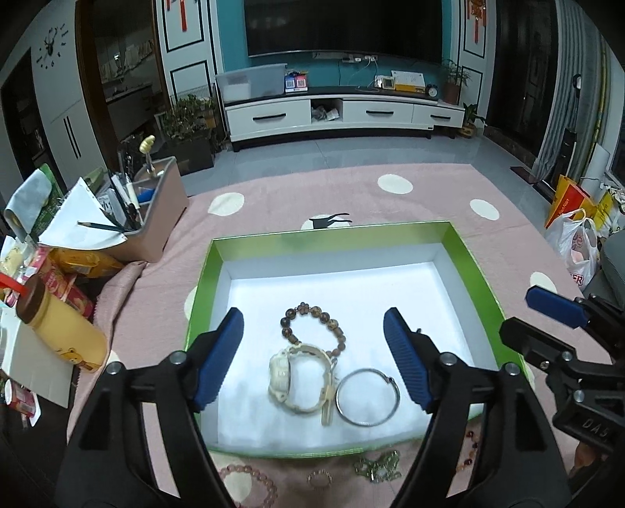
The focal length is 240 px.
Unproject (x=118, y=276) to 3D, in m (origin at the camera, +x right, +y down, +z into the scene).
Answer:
(-0.294, 0.044, 0.275)

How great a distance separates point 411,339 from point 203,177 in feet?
5.39

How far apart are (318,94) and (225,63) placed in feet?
2.68

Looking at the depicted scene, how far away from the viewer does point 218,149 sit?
1676 millimetres

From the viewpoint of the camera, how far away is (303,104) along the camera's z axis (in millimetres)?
1491

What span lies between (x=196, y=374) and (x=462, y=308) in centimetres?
27.0

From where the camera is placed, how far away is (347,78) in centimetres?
164.4

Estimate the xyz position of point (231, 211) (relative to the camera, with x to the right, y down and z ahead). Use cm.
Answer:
(-14.0, -6.3, 40.1)

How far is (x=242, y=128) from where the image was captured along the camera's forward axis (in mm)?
1534

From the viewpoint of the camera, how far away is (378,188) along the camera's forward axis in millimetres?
436

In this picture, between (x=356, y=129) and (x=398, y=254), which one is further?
(x=356, y=129)

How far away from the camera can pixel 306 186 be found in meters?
0.44

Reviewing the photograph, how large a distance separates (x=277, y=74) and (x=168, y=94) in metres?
0.95

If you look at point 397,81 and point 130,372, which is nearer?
point 130,372

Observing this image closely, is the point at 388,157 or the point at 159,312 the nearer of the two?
the point at 159,312

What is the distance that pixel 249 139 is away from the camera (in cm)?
161.6

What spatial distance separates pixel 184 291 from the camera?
0.29 meters
